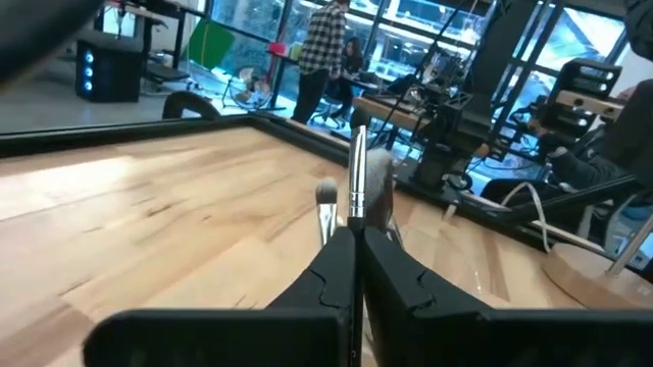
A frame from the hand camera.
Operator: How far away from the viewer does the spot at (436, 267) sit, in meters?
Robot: Its depth is about 0.38 meters.
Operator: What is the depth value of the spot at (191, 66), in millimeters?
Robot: Maybe 4634 millimeters.
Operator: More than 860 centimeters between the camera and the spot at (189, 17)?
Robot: no
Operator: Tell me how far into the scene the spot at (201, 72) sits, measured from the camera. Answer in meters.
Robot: I'd say 4.53 meters.
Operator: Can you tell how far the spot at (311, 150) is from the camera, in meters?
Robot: 0.65 meters.
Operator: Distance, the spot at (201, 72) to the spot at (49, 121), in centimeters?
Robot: The distance is about 251 centimeters.
